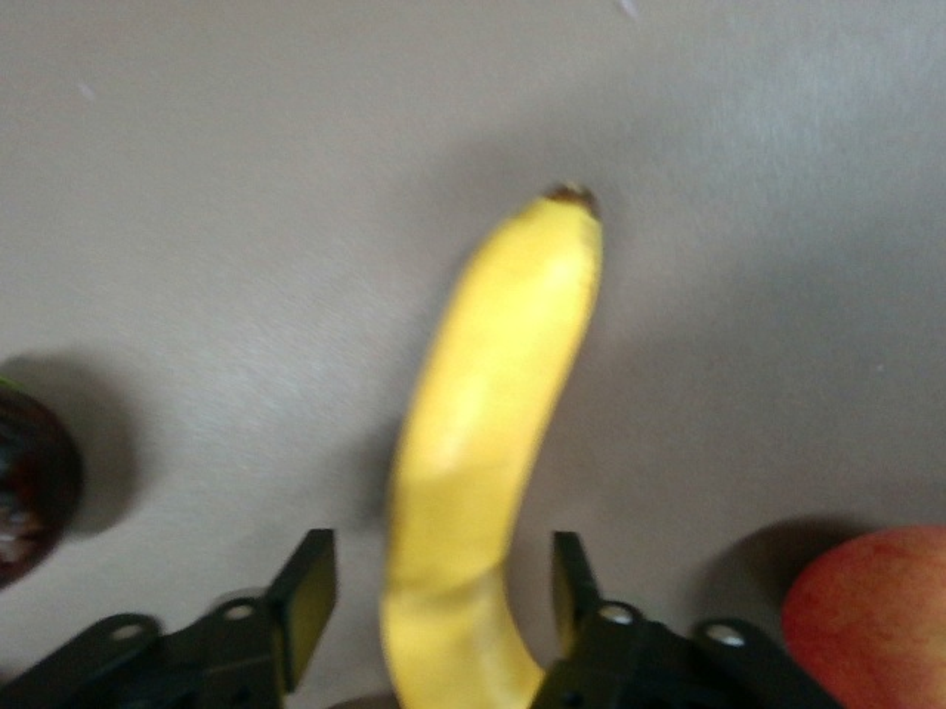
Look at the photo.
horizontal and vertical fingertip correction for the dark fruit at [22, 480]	left: 110 mm, up: 31 mm
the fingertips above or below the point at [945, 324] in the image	below
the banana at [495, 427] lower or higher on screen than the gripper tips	higher
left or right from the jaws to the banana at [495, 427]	right
